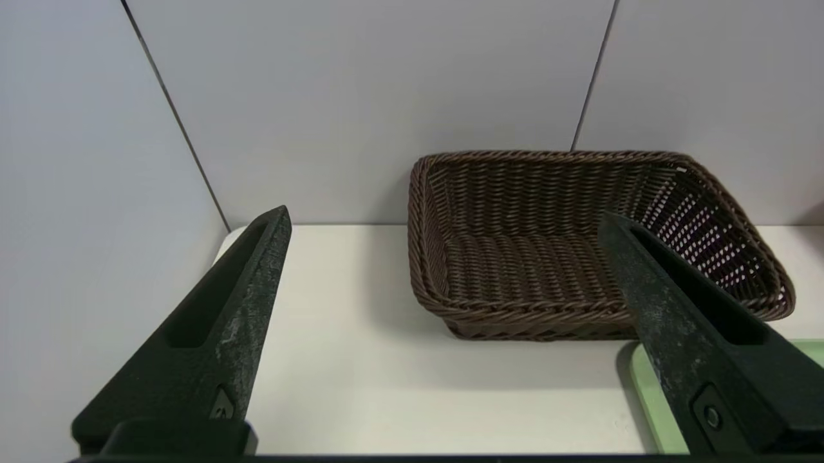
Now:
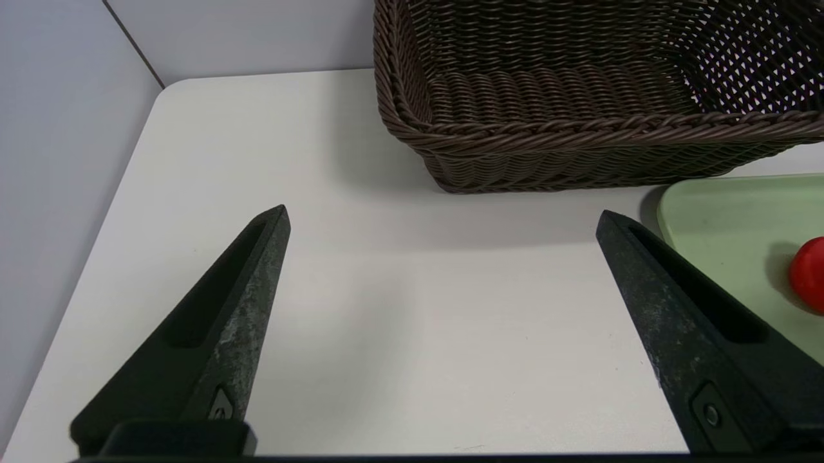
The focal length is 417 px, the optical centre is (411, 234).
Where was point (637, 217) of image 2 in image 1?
[615, 369]
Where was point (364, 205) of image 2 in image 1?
[390, 346]
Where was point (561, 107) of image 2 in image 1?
[551, 270]
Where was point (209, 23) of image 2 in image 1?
[276, 189]
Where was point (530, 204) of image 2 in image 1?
[526, 353]
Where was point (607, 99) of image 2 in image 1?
[588, 265]
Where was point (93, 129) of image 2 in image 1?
[178, 271]
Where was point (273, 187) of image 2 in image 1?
[315, 325]
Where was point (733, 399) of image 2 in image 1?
on the gripper
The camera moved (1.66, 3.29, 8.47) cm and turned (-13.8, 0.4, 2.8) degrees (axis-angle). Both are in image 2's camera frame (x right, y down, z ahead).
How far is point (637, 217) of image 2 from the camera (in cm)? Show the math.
In image 1: (615, 369)
Lens distortion: small
Without the rotation = (615, 369) rotated by (13.8, -0.4, -2.8) degrees = (606, 255)
Parallax in y = 255 - 217 = 38 px
Pixels from centre = 255 - 234 = 21 px
Depth = (focal length · move down - pixels from centre · move ahead) / parallax = (417 · 3.29 - 21 · 8.47) / 38 = (1371.93 - 177.87) / 38 = 1194.06 / 38 = 31.4 cm
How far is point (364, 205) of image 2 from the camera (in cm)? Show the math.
In image 1: (390, 346)
Lens distortion: small
Without the rotation = (390, 346) rotated by (13.8, -0.4, -2.8) degrees = (391, 244)
Parallax in y = 244 - 205 = 39 px
Pixels from centre = 244 - 234 = 10 px
Depth = (focal length · move down - pixels from centre · move ahead) / parallax = (417 · 3.29 - 10 · 8.47) / 39 = (1371.93 - 84.7) / 39 = 1287.23 / 39 = 33.0 cm
